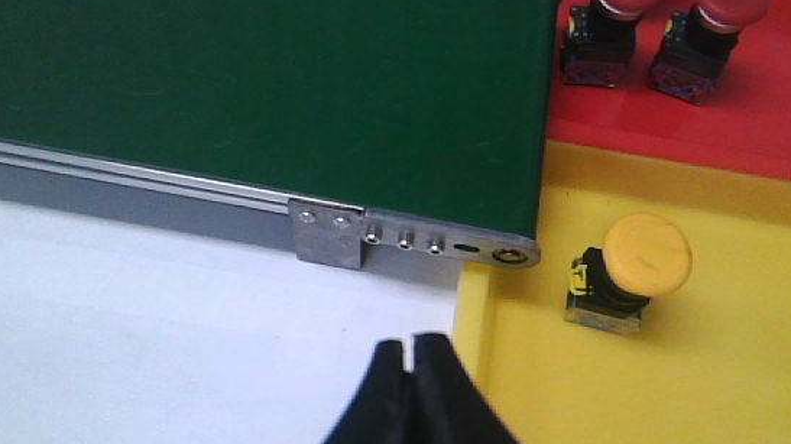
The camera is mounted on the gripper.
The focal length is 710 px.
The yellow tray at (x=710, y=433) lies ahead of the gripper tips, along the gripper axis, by 19 centimeters.
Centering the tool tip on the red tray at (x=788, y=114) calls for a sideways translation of 22 centimeters to the right.
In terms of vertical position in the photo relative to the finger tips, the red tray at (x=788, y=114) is further up.
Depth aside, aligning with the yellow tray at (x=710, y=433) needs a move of 14 centimeters to the right and 15 centimeters down.
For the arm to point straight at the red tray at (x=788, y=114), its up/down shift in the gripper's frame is 3 centimeters down.
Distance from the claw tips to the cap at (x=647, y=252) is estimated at 21 centimeters.
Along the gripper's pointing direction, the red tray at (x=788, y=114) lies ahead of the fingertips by 33 centimeters.
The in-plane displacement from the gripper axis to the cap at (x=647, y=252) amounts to 10 centimeters to the right and 6 centimeters down.
